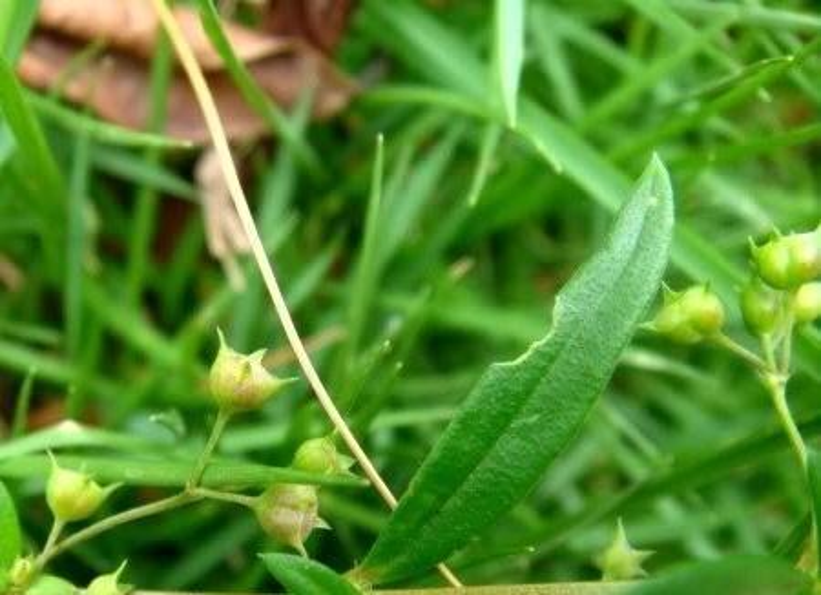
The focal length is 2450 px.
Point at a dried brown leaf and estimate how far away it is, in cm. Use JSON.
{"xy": [187, 123], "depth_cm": 12.4}
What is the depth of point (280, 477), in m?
0.090
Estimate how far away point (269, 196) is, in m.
0.126
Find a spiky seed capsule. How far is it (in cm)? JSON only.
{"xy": [241, 378], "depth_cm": 8.9}
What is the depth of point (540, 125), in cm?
11.8
